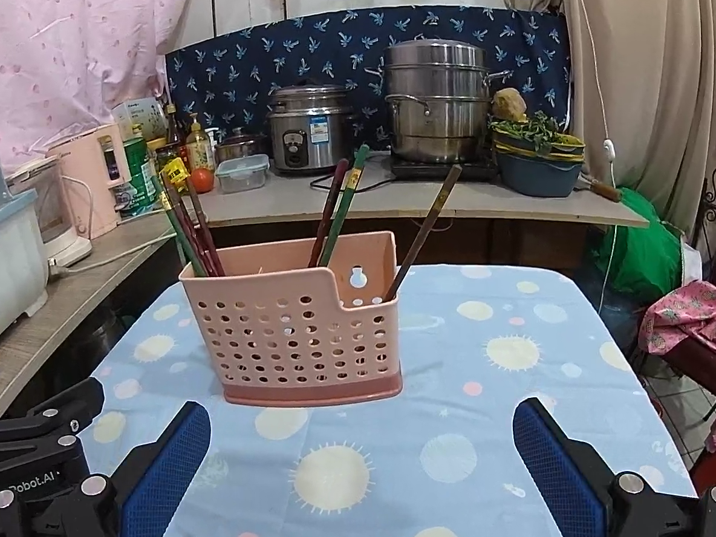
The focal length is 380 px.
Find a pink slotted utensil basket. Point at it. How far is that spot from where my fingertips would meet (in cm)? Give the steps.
Where the fingertips would meet: at (364, 404), depth ≈ 12.9 cm
Pink slotted utensil basket: at (290, 335), depth ≈ 31.5 cm
Forward = object depth - fingertip depth = 31.5 - 12.9 = 18.6 cm
Right of the fingertips ≈ -6.2 cm
Down from the fingertips ≈ -0.8 cm
Total distance = sqrt(forward^2 + right^2 + down^2) = sqrt(18.6^2 + (-6.2)^2 + (-0.8)^2) = 19.6 cm
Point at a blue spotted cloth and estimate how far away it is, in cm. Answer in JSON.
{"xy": [223, 78], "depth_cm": 111.2}
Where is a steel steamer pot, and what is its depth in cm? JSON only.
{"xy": [438, 81], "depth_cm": 77.3}
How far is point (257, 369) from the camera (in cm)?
34.0
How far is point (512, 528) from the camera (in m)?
0.225
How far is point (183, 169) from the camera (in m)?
1.008
